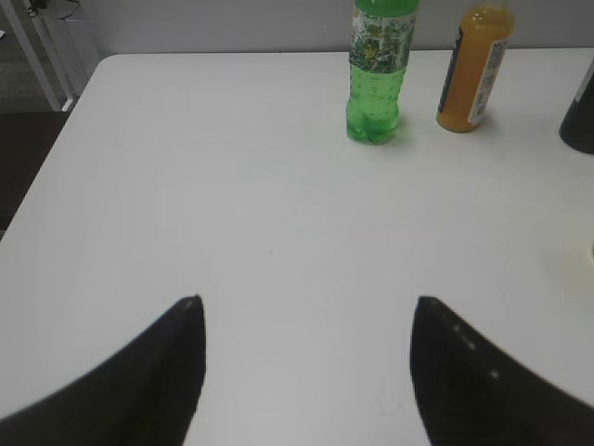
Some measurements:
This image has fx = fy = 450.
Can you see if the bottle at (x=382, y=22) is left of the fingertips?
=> no
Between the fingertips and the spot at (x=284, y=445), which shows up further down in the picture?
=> the spot at (x=284, y=445)
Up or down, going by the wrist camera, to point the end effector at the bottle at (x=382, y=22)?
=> up
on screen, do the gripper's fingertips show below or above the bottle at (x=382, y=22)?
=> below
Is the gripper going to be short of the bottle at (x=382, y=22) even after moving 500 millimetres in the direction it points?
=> no
